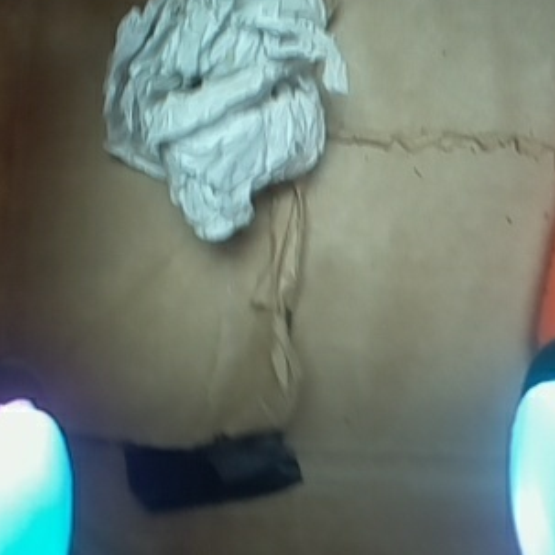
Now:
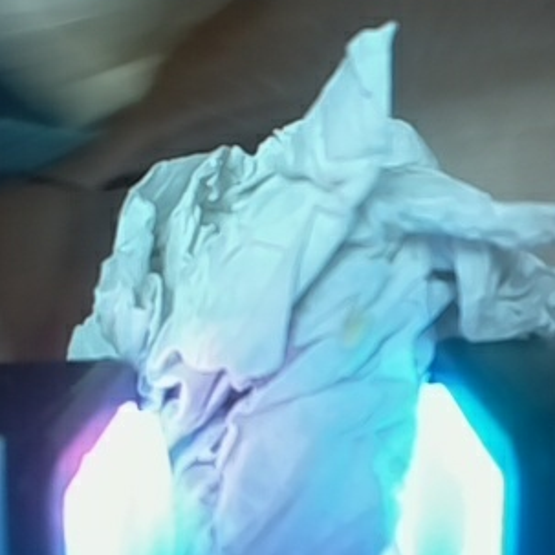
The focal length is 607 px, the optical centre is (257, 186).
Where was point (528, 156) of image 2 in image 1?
out of view
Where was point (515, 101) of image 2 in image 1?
out of view
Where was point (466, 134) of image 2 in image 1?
out of view
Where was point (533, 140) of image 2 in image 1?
out of view
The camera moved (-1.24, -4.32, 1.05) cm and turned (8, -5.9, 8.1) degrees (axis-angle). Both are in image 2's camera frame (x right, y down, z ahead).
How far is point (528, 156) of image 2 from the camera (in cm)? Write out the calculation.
In image 1: out of view, so can't triangulate
Depth ≈ 17.2 cm
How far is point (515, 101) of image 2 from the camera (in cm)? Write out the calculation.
In image 1: out of view, so can't triangulate
Depth ≈ 17.2 cm
